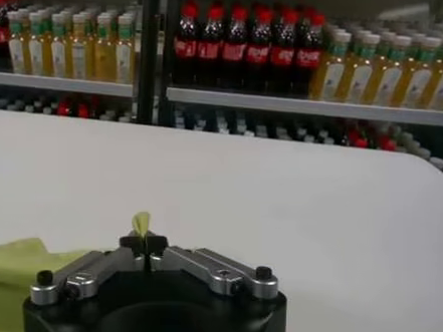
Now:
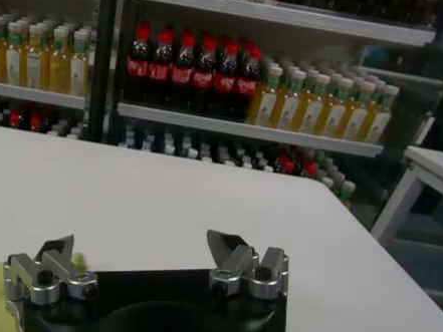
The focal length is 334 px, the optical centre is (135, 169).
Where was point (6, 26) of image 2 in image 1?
[50, 18]
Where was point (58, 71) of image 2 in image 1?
[104, 59]
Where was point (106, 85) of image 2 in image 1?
[154, 72]
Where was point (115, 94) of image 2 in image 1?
[163, 82]
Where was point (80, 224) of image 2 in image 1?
[145, 211]
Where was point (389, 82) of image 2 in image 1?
out of view
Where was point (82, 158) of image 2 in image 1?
[139, 143]
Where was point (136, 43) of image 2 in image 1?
[183, 22]
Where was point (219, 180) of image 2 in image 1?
[292, 159]
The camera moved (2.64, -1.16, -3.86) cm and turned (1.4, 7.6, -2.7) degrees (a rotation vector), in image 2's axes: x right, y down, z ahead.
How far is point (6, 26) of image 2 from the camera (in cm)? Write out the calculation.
Same point in image 1: (50, 18)
Lens distortion: small
Without the rotation = (50, 18) rotated by (-1.4, -7.6, 2.7) degrees = (10, 17)
Shift in y = 17 - 26 = -9 px, too small to triangulate
Depth ≈ 110.0 cm
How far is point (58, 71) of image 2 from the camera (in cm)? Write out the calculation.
Same point in image 1: (104, 59)
Lens distortion: small
Without the rotation = (104, 59) rotated by (-1.4, -7.6, 2.7) degrees = (64, 63)
Shift in y = 63 - 71 = -8 px, too small to triangulate
Depth ≈ 108.9 cm
